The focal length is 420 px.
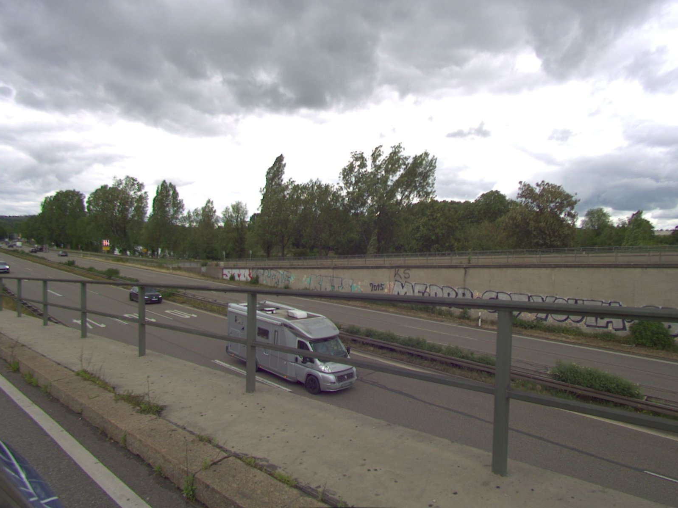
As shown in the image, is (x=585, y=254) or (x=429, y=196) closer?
(x=585, y=254)

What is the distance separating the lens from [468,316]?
35.6 m

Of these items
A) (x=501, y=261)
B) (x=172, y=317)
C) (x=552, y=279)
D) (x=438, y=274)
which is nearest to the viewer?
(x=552, y=279)

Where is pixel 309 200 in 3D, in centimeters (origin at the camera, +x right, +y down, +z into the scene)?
(-397, -710, 5758)

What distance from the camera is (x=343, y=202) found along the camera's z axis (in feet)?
199

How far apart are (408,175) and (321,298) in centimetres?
2239

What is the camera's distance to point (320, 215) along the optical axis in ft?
198

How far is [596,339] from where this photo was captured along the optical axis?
28.7m

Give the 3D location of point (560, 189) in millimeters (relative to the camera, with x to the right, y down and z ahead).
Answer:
(21911, -6219, 41235)

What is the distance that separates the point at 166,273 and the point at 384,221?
129ft

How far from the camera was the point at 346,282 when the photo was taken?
45.8 m

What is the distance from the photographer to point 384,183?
56581mm

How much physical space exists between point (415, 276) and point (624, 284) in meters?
16.7

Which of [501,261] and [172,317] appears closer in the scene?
[172,317]

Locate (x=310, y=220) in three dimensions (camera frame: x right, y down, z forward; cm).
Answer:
(-413, -483, 6233)

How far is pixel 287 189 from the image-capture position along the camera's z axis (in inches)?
2785

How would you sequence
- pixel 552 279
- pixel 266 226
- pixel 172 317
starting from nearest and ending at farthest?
pixel 552 279 < pixel 172 317 < pixel 266 226

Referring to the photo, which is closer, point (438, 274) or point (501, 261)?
point (438, 274)

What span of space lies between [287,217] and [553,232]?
35485mm

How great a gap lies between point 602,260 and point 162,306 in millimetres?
38522

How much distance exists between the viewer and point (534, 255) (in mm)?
38310

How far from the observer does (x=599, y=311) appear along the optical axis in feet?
95.5

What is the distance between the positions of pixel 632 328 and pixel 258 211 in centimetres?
5451
